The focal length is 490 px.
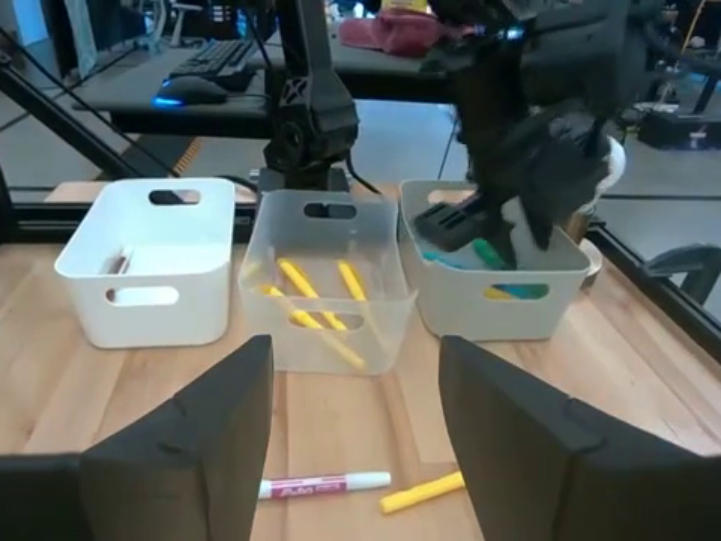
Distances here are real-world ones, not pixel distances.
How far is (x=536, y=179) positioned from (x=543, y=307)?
117 millimetres

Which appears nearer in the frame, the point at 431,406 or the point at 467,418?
the point at 467,418

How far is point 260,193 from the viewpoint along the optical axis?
25.19 inches

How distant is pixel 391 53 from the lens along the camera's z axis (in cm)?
89.1

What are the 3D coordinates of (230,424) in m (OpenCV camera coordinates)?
(-0.018, 0.021, 0.066)

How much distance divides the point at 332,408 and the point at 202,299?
0.446ft

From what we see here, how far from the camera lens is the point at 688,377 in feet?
1.457

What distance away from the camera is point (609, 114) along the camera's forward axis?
1.131 ft

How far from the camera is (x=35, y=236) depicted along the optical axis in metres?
0.535

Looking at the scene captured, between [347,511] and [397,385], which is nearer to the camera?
[347,511]

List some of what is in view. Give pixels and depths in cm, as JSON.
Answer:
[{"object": "red-and-white marker", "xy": [326, 486], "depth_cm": 31.3}, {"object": "yellow marker", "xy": [422, 492], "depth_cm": 31.6}]

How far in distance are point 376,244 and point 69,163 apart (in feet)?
9.577

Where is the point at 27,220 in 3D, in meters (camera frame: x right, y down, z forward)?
(-0.400, -0.061, 0.550)

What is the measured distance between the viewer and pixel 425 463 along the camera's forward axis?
1.125 feet

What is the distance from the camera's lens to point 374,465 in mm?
337

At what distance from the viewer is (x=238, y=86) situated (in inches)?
35.30

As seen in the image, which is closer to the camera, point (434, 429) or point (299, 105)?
point (434, 429)

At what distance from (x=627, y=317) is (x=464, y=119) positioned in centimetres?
27.1
